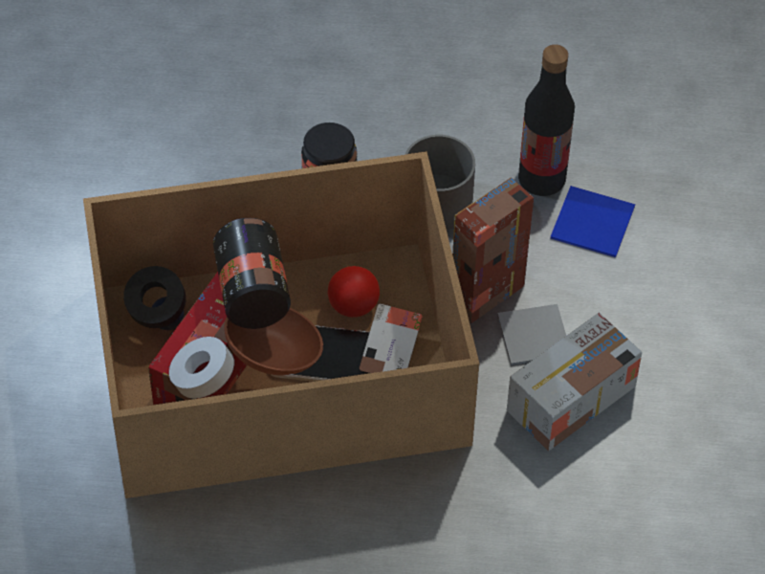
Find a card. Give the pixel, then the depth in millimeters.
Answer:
[390, 340], 2659 millimeters

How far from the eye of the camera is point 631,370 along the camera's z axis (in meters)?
2.610

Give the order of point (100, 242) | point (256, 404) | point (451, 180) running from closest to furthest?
point (256, 404) → point (100, 242) → point (451, 180)

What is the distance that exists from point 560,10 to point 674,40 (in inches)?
6.12

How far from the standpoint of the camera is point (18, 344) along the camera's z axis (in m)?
2.678

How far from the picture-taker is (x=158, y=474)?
2.531 meters

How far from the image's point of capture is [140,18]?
9.777ft

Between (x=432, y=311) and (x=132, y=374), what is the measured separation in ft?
1.194

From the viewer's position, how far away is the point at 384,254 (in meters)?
2.757

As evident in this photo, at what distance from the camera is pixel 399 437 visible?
8.398 ft

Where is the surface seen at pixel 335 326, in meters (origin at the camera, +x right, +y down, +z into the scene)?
(-0.056, 0.047, 2.695)

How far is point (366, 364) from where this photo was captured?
8.690 ft

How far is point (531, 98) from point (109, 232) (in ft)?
1.721

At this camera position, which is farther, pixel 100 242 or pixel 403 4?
pixel 403 4

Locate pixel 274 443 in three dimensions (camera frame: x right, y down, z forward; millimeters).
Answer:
(-119, 174, 2522)

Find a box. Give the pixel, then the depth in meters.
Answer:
[573,381], 2.569 meters

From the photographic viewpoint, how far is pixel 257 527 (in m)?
2.539

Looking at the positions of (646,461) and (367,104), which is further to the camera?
(367,104)

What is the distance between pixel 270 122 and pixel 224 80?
0.093 m
